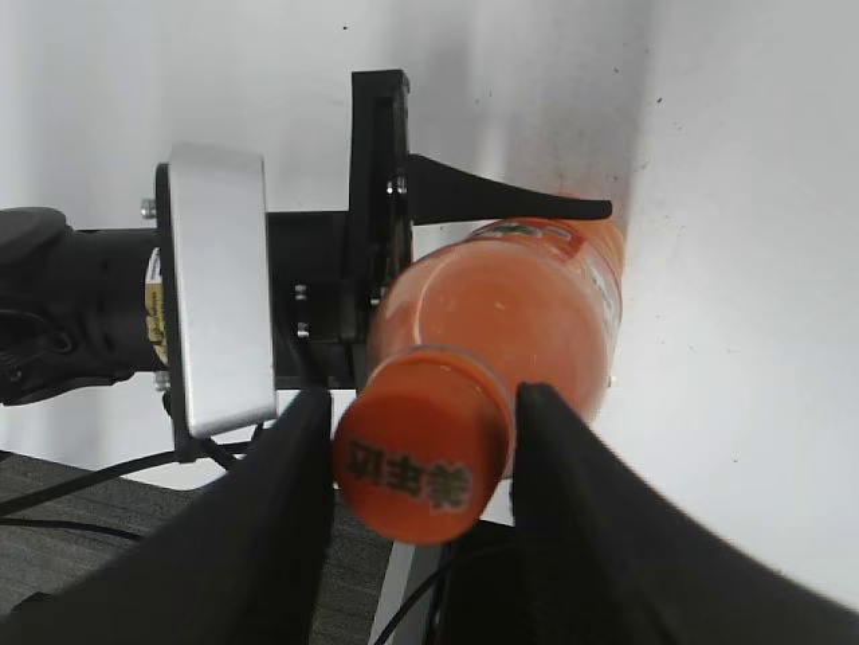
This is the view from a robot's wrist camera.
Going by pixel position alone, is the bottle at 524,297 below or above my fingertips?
Above.
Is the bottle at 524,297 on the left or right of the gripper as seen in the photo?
right
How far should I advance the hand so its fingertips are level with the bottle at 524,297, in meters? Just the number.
0.030
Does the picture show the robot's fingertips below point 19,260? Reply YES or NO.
YES.
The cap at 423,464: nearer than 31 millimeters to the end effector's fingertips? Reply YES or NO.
YES.
